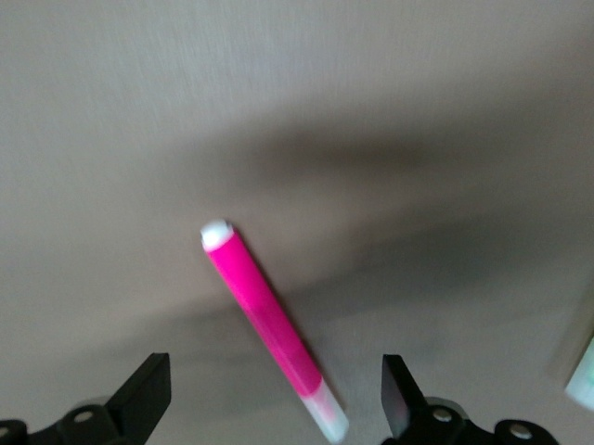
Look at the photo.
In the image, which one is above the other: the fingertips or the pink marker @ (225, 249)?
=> the pink marker @ (225, 249)
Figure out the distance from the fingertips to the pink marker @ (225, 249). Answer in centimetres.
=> 5.7
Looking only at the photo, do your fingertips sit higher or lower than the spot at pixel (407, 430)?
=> higher
